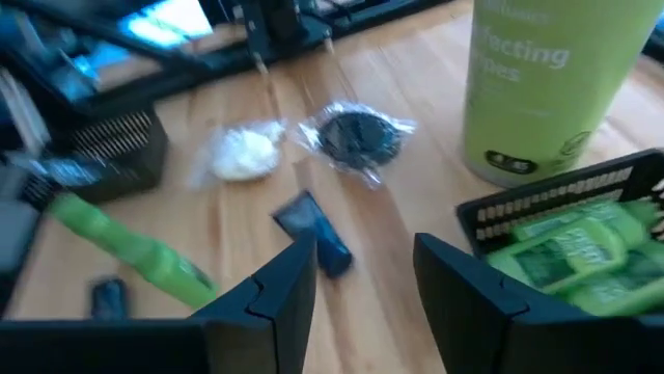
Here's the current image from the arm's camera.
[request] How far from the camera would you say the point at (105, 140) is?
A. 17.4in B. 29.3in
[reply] A. 17.4in
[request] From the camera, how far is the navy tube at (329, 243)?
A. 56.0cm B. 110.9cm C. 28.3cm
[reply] C. 28.3cm
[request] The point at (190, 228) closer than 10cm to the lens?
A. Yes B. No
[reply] B. No
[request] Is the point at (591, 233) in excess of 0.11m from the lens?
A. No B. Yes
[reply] B. Yes
